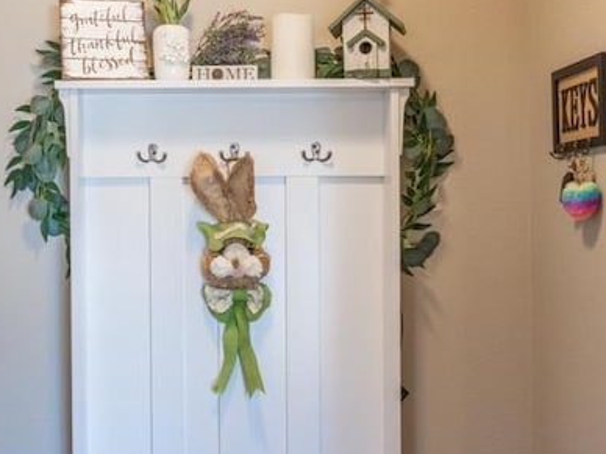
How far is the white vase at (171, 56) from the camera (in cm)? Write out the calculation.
Opposite edges: (171, 24), (171, 82)
True size ~ 14.1 cm
Apparent size = 82 - 24 = 58 px
Focal length ~ 880 px
Distance from the camera = focal length * true size / apparent size = 880 * 14.1 / 58 = 213.9 cm
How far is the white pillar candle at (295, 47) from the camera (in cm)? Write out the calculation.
Opposite edges: (292, 12), (292, 82)
True size ~ 16.8 cm
Apparent size = 82 - 12 = 70 px
Distance from the camera = focal length * true size / apparent size = 880 * 16.8 / 70 = 211.2 cm
